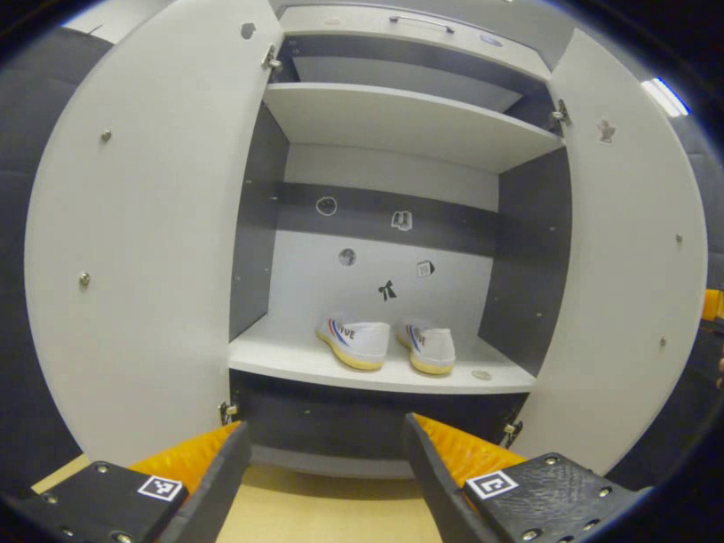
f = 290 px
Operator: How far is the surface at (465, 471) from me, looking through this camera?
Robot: 0.078 meters
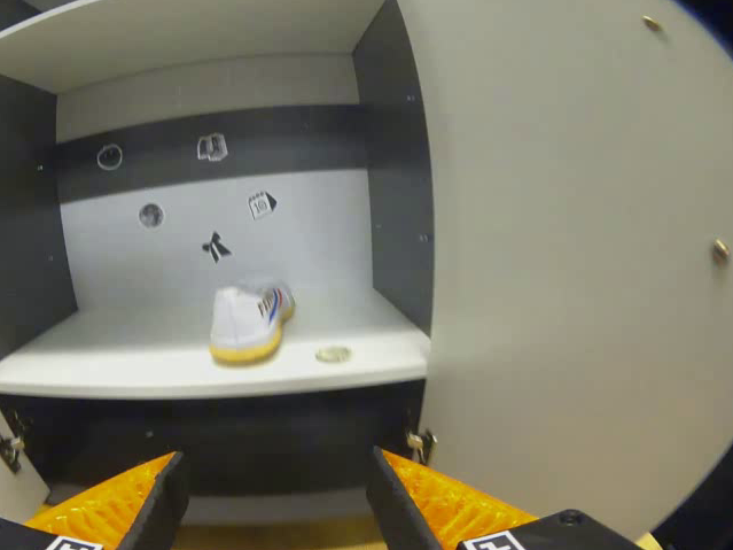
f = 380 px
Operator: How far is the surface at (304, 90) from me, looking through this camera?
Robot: 0.495 meters
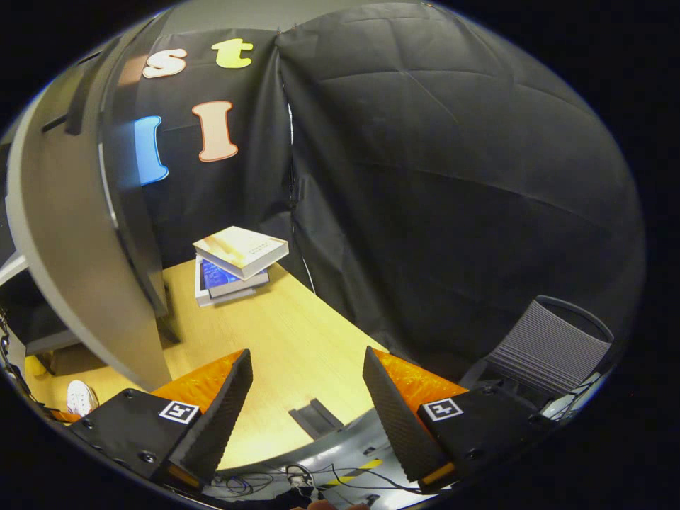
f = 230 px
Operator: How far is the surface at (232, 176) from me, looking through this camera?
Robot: 0.791 meters
